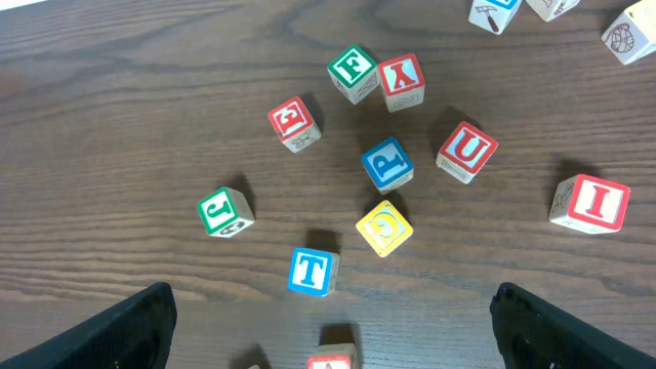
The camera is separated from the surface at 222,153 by 0.308 meters.
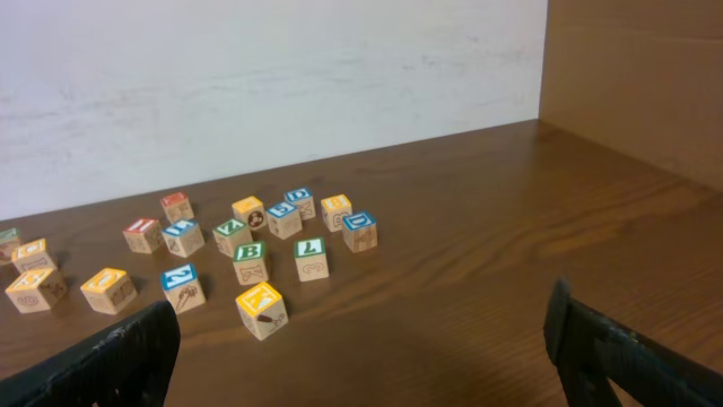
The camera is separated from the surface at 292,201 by 0.453 meters.
